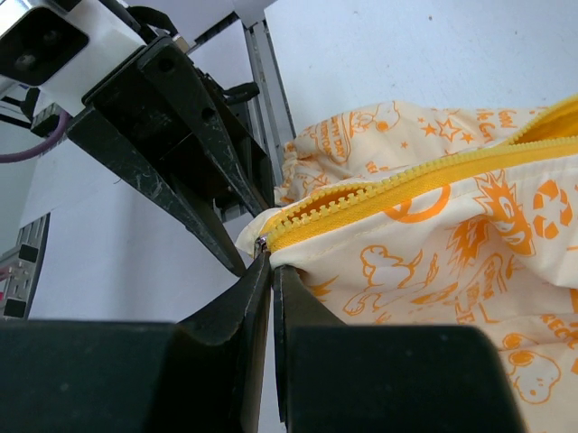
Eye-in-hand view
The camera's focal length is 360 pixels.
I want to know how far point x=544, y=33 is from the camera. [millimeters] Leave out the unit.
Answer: 356
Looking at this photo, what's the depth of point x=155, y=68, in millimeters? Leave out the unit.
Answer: 184
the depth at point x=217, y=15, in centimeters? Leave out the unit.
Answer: 66.3
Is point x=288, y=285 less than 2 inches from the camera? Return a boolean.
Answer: False
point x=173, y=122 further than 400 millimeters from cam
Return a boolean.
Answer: False
